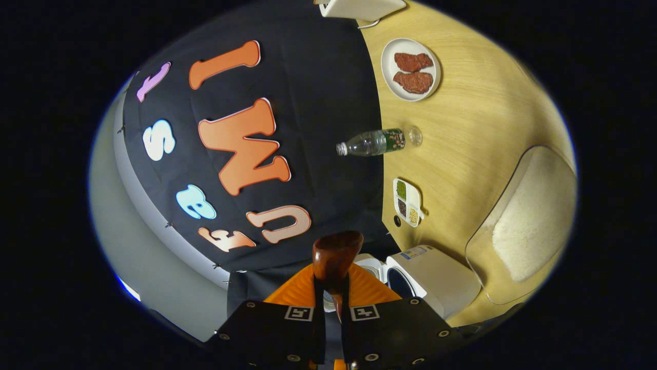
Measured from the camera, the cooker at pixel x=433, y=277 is 23.7cm away.
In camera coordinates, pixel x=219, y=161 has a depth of 56.6cm.
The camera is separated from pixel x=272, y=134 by 55.7cm.
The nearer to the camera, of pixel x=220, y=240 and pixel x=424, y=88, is pixel x=424, y=88.
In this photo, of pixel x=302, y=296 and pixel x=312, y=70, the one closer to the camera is pixel x=302, y=296.
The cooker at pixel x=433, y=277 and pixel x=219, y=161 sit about 81.6cm from each other.
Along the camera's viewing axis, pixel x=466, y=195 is 26.5cm out.
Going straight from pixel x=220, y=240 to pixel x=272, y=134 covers 84.6cm.
